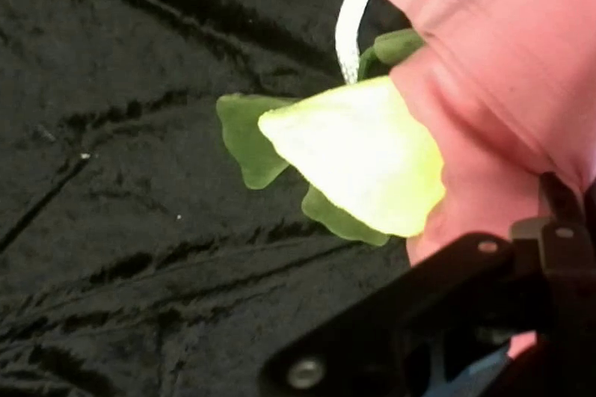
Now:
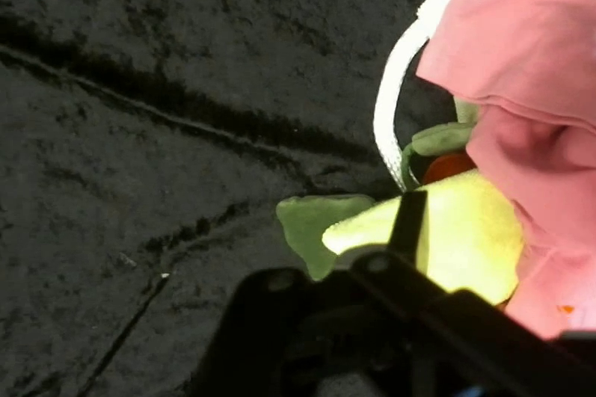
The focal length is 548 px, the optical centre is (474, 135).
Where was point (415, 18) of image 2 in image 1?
out of view
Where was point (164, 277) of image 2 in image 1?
[83, 157]
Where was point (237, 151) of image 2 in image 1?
[182, 33]
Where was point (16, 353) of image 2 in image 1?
out of view
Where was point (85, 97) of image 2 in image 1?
out of view
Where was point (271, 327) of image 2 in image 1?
on the gripper
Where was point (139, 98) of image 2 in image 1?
out of view
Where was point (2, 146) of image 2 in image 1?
out of view
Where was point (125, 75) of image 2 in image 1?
out of view
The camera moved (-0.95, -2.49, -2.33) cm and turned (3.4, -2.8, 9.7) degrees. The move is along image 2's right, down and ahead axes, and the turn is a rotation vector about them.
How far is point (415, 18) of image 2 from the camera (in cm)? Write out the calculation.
Same point in image 1: out of view, so can't triangulate
Estimated depth ≈ 36.4 cm
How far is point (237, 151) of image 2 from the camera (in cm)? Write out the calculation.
Same point in image 1: (182, 33)
Lens distortion: small
Corrected for the turn = (182, 33) rotated by (-3.4, 2.8, -9.7) degrees = (207, 115)
Shift in y = 115 − 151 = -36 px
Pixels from centre = 115 − 135 = -20 px
Depth = (focal length × move down − pixels from centre × move ahead) / shift = (548 × (-2.49) − (-20) × (-2.33)) / (-36) = (-1364.52 − 46.6) / (-36) = -1411.12 / (-36) = 39.2 cm
